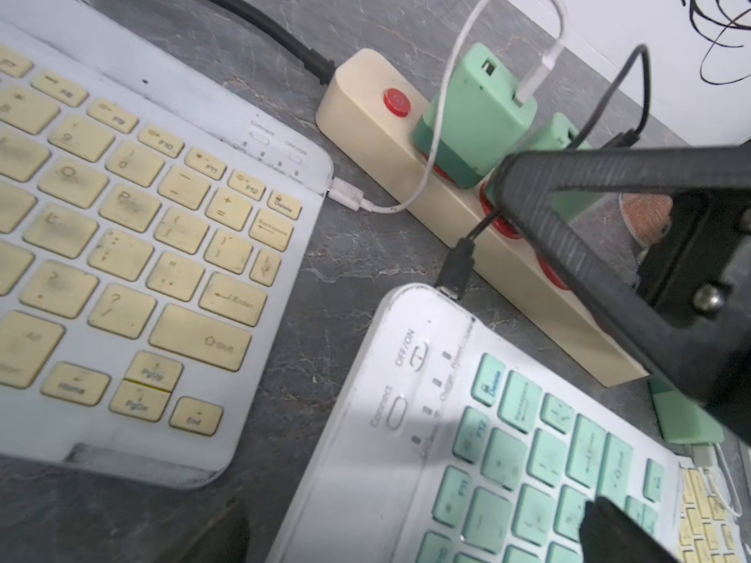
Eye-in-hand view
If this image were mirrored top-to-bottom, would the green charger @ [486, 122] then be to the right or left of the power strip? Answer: right
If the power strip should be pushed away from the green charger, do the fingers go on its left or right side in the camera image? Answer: right
